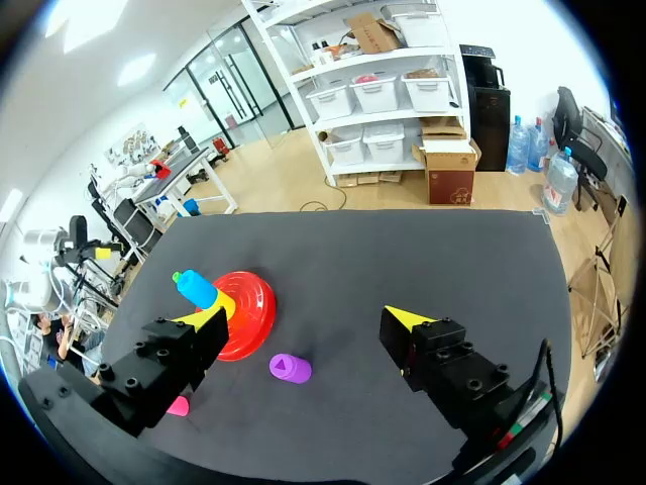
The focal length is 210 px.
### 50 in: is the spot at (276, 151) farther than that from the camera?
Yep.

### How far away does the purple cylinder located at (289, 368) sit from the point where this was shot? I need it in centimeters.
About 20.9 cm from the camera.

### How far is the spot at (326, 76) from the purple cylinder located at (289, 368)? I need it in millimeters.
Around 1993 mm, point to point.

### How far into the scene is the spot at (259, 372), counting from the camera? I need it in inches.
Around 10.4 in.

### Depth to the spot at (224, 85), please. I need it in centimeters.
It's 319.5 cm away.

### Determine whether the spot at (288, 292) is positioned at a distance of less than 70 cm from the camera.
Yep.

